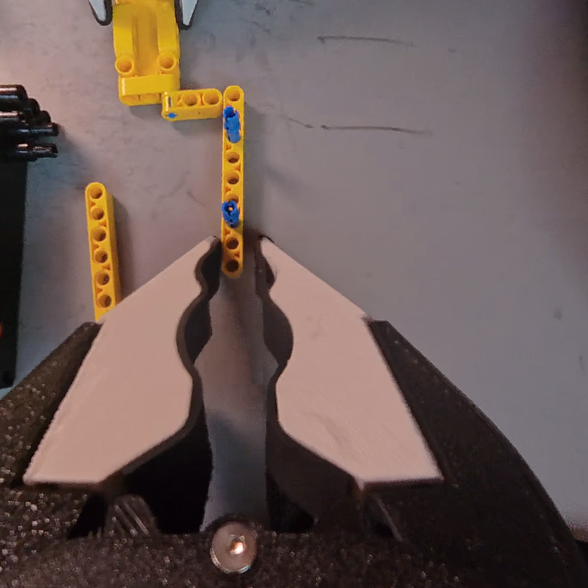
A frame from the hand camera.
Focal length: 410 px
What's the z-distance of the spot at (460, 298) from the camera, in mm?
Approx. 160mm
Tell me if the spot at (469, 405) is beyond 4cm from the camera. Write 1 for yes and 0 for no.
1
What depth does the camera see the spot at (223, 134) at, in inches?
Approx. 6.0in
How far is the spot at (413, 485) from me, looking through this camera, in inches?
Approx. 2.6in
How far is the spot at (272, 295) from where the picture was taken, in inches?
Approx. 4.2in
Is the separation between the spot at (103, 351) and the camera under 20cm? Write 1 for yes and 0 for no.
1
